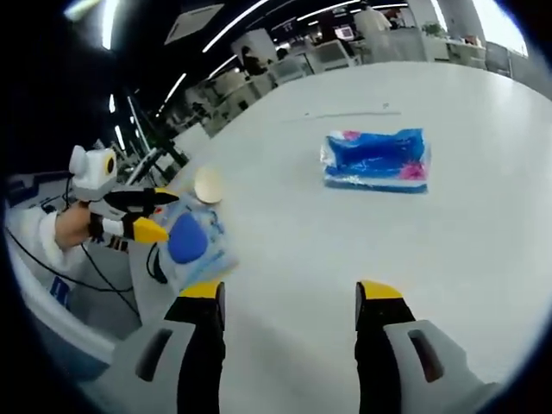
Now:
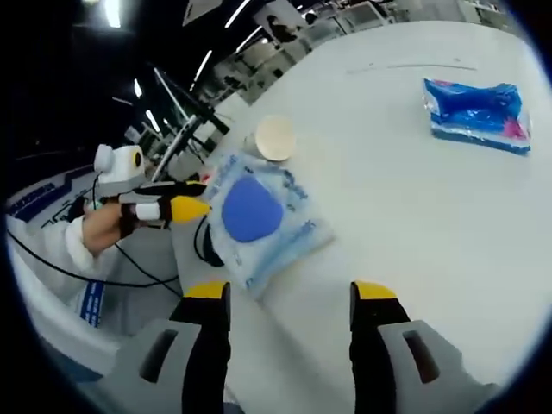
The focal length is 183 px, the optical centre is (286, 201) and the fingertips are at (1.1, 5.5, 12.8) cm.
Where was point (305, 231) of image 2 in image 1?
[219, 258]
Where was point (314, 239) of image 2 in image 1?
[224, 263]
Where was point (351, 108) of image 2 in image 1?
[272, 160]
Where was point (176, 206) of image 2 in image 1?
[137, 228]
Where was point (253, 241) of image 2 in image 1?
[186, 263]
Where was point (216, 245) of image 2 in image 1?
[162, 264]
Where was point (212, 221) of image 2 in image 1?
[161, 245]
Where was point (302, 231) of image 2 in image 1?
[217, 257]
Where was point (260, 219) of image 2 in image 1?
[192, 247]
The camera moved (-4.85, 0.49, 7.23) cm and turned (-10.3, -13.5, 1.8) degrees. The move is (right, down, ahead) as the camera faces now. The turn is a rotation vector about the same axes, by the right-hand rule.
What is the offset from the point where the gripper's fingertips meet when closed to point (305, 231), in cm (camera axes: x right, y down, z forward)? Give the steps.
In image 1: (219, 258)
Lens distortion: too large to triangulate
Estimated depth ≈ 15.9 cm
Right of the camera = (x − centre x) × depth ÷ focal length = (305 − 286) × 15.9 ÷ 183 = 1.7 cm
Down from the camera = (y − centre y) × depth ÷ focal length = (231 − 201) × 15.9 ÷ 183 = 2.6 cm
From the fingertips = (right, down, depth) − fingertips = (1.7, 2.6, 15.9) − (1.1, 5.5, 12.8) = (0.6, -2.9, 3.1) cm
Between the fingers? no
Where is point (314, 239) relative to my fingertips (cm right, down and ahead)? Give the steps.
In image 1: (224, 263)
Lens distortion: too large to triangulate
Estimated depth ≈ 15.3 cm
Right of the camera = (x − centre x) × depth ÷ focal length = (314 − 286) × 15.3 ÷ 183 = 2.3 cm
Down from the camera = (y − centre y) × depth ÷ focal length = (239 − 201) × 15.3 ÷ 183 = 3.2 cm
From the fingertips = (right, down, depth) − fingertips = (2.3, 3.2, 15.3) − (1.1, 5.5, 12.8) = (1.2, -2.3, 2.5) cm
Between the fingers? no
